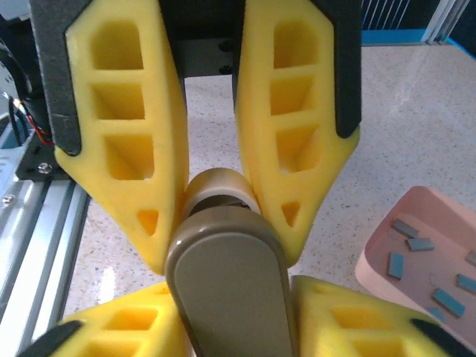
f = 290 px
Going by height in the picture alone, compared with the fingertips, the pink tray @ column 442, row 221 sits higher.
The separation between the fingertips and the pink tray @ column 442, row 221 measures 31 centimeters.
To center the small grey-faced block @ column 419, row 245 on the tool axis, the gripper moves 19 centimeters to the right and 12 centimeters down.
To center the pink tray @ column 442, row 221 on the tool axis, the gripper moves 22 centimeters to the right and 10 centimeters down.
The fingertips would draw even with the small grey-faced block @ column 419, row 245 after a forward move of 18 centimeters.
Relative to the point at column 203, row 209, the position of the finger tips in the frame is lower.
